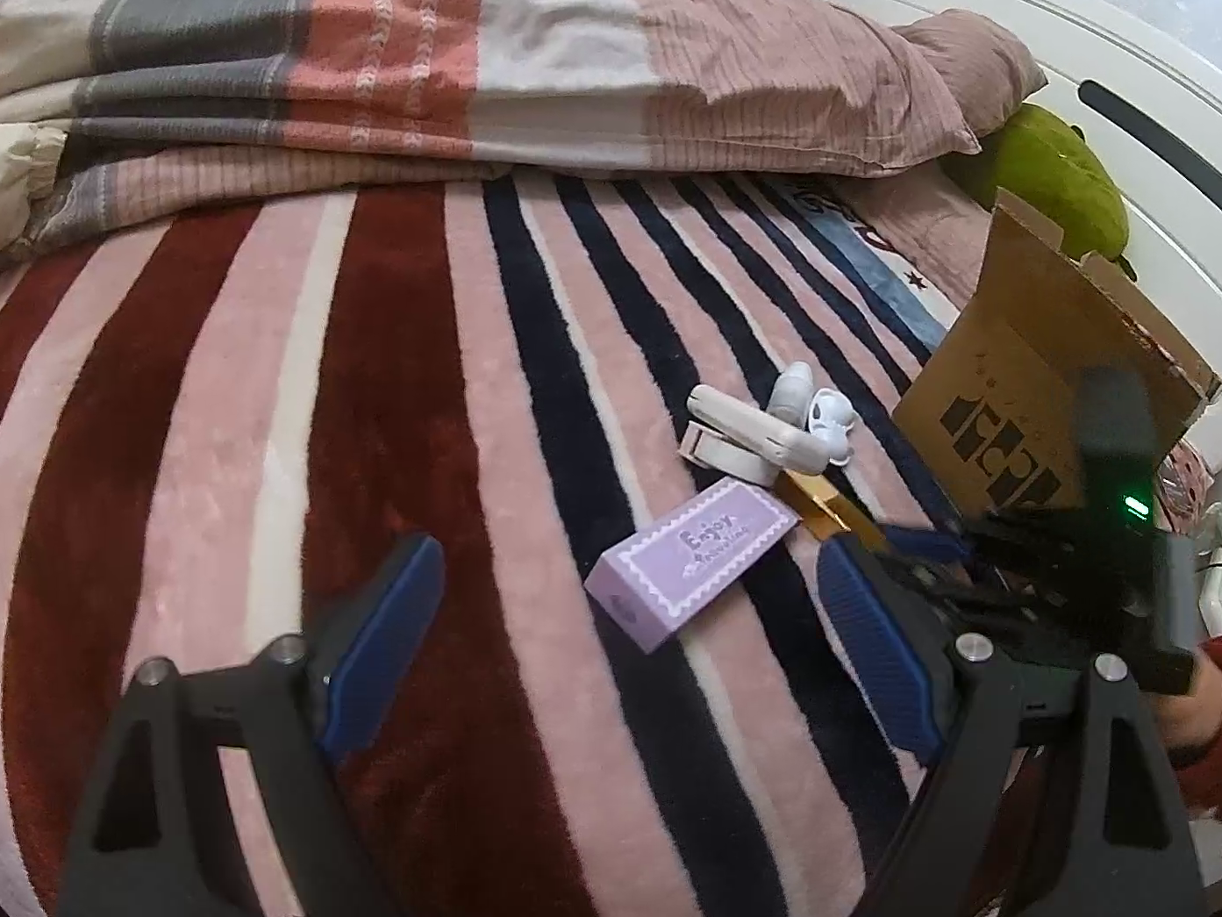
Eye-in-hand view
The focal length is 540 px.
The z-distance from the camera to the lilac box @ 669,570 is 18.7 cm.
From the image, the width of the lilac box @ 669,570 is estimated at 3.6 cm.
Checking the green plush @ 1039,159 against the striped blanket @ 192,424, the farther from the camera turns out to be the green plush.
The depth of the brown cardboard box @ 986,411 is 27.5 cm.
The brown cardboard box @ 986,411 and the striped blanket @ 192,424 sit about 42.7 cm from each other.
